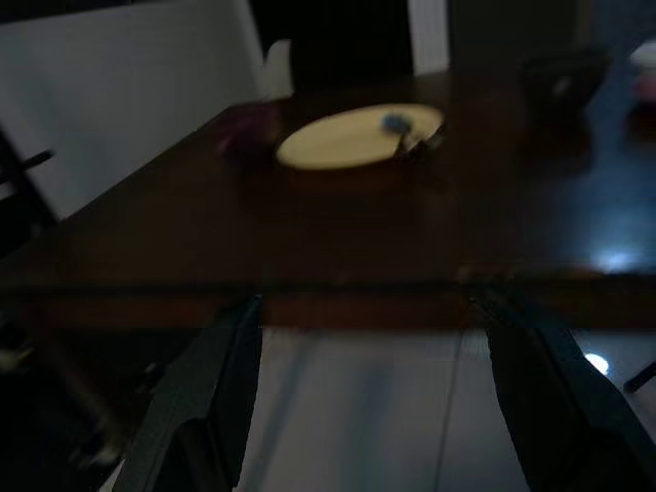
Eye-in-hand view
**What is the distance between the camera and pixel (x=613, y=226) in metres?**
0.281 m

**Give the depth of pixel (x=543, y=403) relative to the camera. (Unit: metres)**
0.075 m

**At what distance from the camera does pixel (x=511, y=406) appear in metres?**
0.088 m

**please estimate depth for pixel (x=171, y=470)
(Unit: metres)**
0.061 m

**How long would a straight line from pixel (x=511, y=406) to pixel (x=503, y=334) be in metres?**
0.015 m

